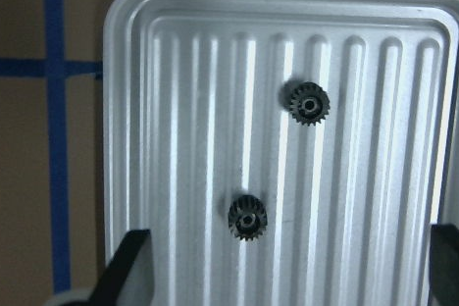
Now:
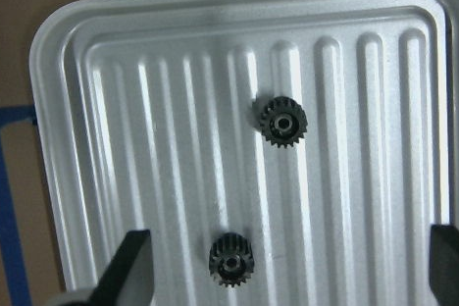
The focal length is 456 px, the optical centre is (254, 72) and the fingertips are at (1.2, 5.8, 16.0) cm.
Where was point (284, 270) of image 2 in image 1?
[291, 233]
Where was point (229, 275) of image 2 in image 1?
[244, 230]
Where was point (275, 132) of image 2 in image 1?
[301, 112]
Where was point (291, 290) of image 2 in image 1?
[294, 252]
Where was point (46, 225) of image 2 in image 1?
[92, 167]
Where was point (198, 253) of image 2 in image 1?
[219, 209]
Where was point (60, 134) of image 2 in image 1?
[118, 90]
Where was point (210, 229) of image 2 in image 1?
[232, 190]
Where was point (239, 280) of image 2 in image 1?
[253, 235]
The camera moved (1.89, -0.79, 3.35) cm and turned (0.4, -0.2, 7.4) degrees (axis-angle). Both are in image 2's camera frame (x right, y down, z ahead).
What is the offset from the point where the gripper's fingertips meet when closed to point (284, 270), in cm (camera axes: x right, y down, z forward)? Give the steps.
Match in image 1: (291, 233)
Lens distortion: small
Without the rotation = (291, 233) rotated by (-0.4, 0.2, -7.4) degrees = (313, 230)
Disparity in y = 230 − 270 = -40 px
Pixels from centre = 230 − 72 = 158 px
Depth = (focal length × move down − pixels from centre × move ahead) ÷ disparity = (456 × (-0.79) − 158 × 3.35) ÷ (-40) = (-360.24 − 529.3) ÷ (-40) = -889.54 ÷ (-40) = 22.2 cm
Right of the camera = (x − centre x) × depth ÷ focal length = (284 − 254) × 22.2 ÷ 456 = 1.5 cm
Down from the camera = (y − centre y) × depth ÷ focal length = (270 − 72) × 22.2 ÷ 456 = 9.6 cm
Offset = (right, down, depth) − fingertips = (1.5, 9.6, 22.2) − (1.2, 5.8, 16.0) = (0.3, 3.8, 6.2) cm
Would the fingertips close on that exact spot? no
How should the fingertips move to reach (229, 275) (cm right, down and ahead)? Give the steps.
Match in image 1: (244, 230)
Lens distortion: small
Without the rotation = (244, 230) rotated by (-0.4, 0.2, -7.4) degrees = (266, 233)
Disparity in y = 233 − 275 = -42 px
Pixels from centre = 233 − 72 = 161 px
Depth = (focal length × move down − pixels from centre × move ahead) ÷ disparity = (456 × (-0.79) − 161 × 3.35) ÷ (-42) = (-360.24 − 539.35) ÷ (-42) = -899.59 ÷ (-42) = 21.4 cm
Right of the camera = (x − centre x) × depth ÷ focal length = (229 − 254) × 21.4 ÷ 456 = -1.2 cm
Down from the camera = (y − centre y) × depth ÷ focal length = (275 − 72) × 21.4 ÷ 456 = 9.5 cm
Offset = (right, down, depth) − fingertips = (-1.2, 9.5, 21.4) − (1.2, 5.8, 16.0) = (-2.4, 3.7, 5.4) cm
Would the fingertips close on that exact spot? no
